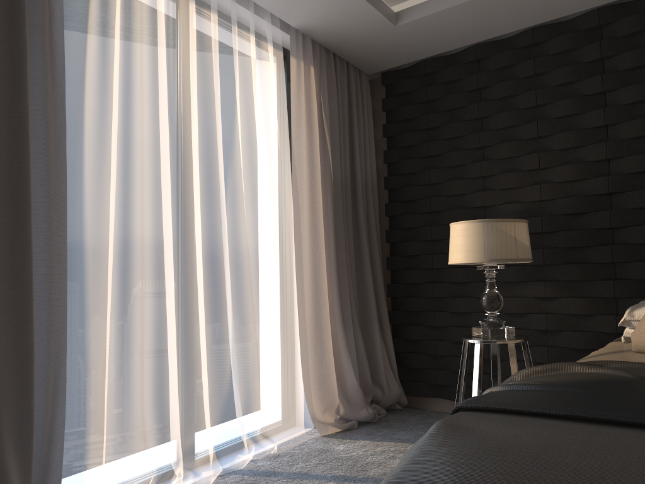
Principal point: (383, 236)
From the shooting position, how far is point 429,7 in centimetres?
330

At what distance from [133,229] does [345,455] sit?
160 cm

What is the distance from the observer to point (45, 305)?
1900 millimetres

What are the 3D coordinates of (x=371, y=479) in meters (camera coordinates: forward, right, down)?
(2.62, -0.06, 1.15)

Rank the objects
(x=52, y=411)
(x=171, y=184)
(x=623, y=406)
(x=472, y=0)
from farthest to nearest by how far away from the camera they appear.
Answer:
(x=472, y=0)
(x=171, y=184)
(x=52, y=411)
(x=623, y=406)

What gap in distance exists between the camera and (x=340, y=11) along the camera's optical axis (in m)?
3.24

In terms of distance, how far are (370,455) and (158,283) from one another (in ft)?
4.70

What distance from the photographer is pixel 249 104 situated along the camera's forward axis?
3060mm

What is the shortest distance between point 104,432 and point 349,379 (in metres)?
1.59

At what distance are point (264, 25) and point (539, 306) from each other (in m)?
2.35

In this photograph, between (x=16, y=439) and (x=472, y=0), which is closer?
(x=16, y=439)

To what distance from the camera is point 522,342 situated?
9.61ft

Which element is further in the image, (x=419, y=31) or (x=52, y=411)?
(x=419, y=31)

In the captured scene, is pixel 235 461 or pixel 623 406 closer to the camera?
pixel 623 406

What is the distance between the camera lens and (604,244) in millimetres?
3215

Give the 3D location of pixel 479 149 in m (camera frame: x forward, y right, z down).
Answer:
(3.73, 0.65, -0.58)

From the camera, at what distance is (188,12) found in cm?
267

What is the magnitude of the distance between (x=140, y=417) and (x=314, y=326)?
49.8 inches

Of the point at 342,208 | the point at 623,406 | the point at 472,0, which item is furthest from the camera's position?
the point at 342,208

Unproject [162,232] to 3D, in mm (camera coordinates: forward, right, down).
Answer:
(2444, -973, -19)

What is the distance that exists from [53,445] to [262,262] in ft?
4.54

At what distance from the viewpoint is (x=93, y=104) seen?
7.33 ft

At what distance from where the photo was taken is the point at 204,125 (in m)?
2.78
